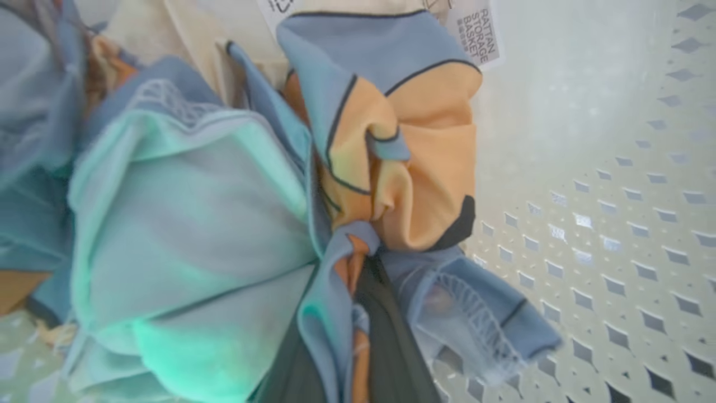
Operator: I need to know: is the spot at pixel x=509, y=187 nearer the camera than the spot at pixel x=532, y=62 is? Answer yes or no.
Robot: No
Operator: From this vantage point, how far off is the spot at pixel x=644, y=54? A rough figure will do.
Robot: 10 centimeters
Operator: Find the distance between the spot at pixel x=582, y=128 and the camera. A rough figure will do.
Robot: 11 centimeters
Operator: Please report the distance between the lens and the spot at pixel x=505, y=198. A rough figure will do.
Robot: 12 centimeters
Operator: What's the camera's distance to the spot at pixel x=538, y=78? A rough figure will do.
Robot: 10 centimeters
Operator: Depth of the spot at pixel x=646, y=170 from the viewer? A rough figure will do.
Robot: 11 centimeters
